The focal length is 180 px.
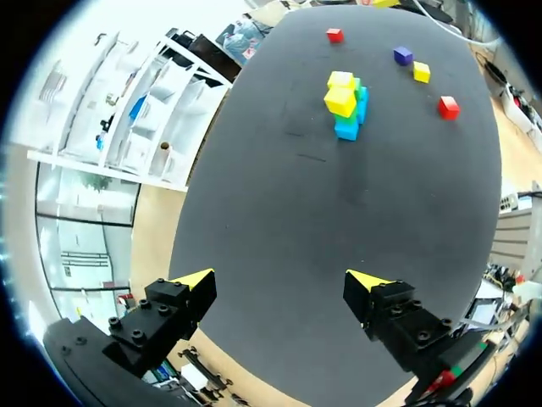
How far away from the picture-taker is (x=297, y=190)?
297 mm

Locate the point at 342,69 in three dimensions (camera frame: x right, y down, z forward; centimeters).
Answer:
(13.5, -29.4, 27.8)

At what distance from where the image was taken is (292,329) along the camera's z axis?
0.265m

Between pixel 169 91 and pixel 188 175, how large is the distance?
0.812m

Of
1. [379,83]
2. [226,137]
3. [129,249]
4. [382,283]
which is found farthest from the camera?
[129,249]

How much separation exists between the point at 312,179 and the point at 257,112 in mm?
215

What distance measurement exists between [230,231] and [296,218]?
0.146 meters

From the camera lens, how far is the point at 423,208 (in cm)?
19.8

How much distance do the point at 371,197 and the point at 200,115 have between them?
5.780 ft

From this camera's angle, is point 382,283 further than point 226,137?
No

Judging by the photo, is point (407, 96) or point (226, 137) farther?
point (226, 137)

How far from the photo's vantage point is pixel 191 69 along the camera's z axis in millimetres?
1037

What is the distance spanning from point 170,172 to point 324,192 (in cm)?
150.4

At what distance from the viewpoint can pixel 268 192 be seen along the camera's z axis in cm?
32.3

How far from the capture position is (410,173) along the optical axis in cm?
21.2

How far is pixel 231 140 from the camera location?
39.0 centimetres

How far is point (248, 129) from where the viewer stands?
369mm

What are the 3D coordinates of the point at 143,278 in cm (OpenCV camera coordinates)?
(-216.7, 114.2, 207.2)

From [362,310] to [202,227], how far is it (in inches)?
15.50

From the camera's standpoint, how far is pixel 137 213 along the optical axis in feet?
7.758

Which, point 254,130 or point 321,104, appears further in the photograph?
point 254,130

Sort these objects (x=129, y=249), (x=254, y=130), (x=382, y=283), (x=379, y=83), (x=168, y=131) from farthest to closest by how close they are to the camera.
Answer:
(x=129, y=249) → (x=168, y=131) → (x=254, y=130) → (x=379, y=83) → (x=382, y=283)

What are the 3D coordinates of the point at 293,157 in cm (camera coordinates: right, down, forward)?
(2.6, -8.8, 30.8)
